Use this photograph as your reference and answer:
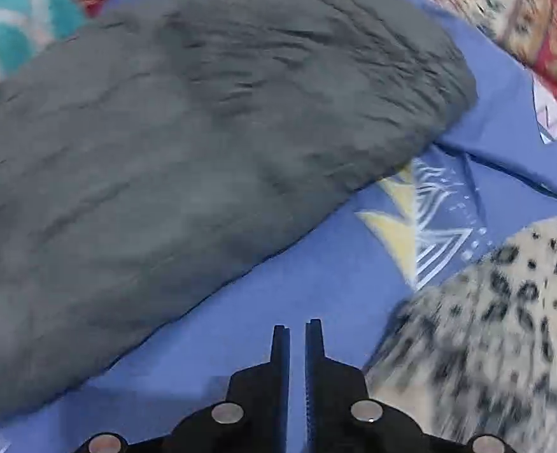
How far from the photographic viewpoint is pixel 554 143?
355 mm

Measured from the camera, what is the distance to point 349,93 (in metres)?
0.287

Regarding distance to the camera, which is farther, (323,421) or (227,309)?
(227,309)

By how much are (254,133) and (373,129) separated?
0.090 meters

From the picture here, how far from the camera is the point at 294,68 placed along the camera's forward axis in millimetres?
292

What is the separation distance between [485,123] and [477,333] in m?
0.236

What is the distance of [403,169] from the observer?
1.055 feet

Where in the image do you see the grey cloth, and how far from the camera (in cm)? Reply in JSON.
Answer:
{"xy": [166, 162], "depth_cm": 23.4}

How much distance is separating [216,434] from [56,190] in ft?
0.644

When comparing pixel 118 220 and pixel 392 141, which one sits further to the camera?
pixel 392 141

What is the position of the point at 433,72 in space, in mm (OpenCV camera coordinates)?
(130, -131, 297)

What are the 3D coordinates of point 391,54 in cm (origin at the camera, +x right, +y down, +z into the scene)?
(9.3, -14.4, 29.6)

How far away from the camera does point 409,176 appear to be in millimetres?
316

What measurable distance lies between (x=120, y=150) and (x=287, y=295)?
0.472ft

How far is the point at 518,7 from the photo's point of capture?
1.198ft

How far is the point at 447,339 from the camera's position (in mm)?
215

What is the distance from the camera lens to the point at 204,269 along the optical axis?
9.29 inches

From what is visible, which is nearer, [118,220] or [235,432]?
[235,432]
